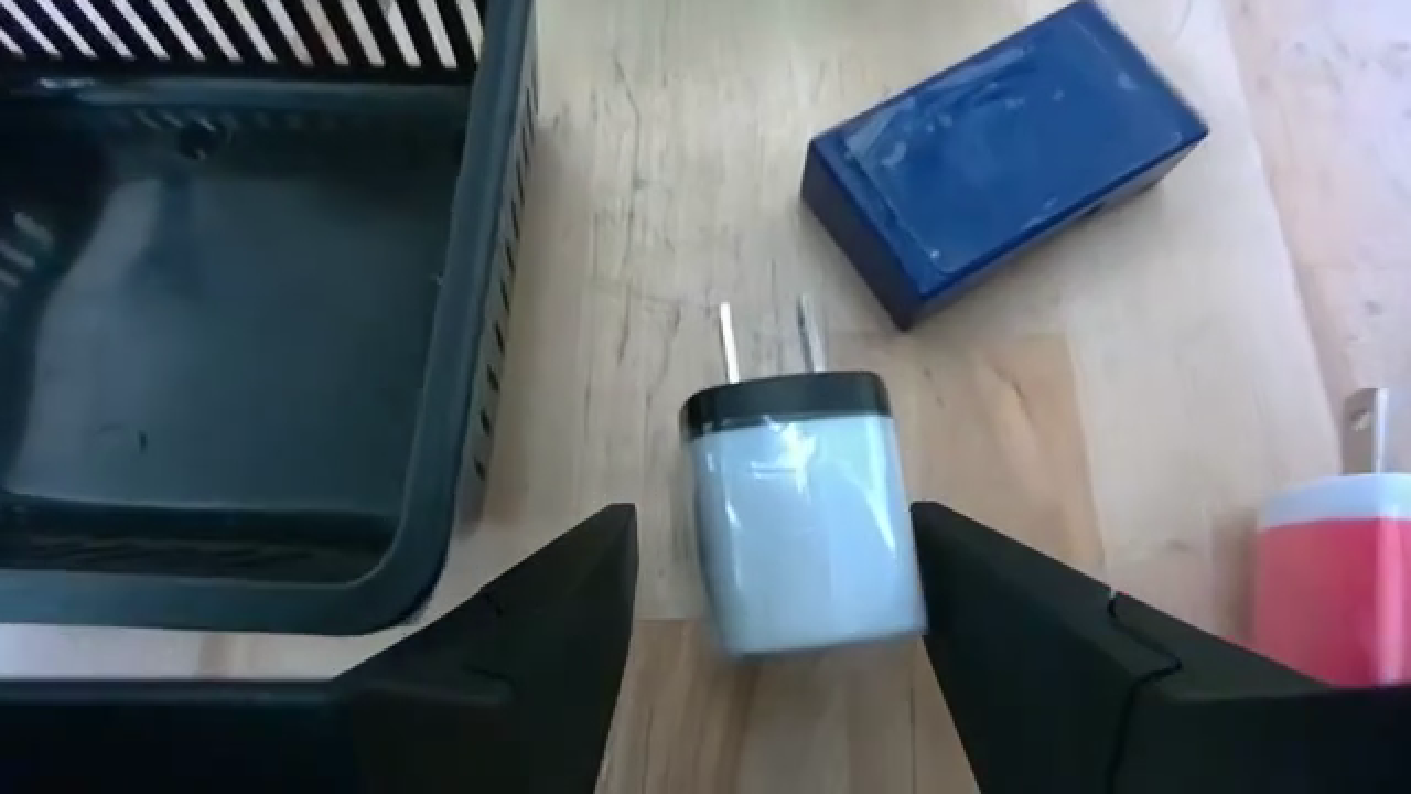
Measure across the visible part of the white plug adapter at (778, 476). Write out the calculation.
Physical size ≈ 2.7 cm
Opposite edges: (693, 488), (899, 460)
Size in pixels = √((899 - 693)² + (488 - 460)²) = 208 px
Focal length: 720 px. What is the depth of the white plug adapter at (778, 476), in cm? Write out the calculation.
Distance from the camera = focal length · physical size / size in pixels = 720 · 2.7 / 208 = 9.3 cm
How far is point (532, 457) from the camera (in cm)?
11.9
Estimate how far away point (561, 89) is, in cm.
14.1
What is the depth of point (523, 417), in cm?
12.1
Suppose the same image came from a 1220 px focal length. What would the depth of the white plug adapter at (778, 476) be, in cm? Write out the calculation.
Distance from the camera = focal length · physical size / size in pixels = 1220 · 2.7 / 208 = 15.8 cm
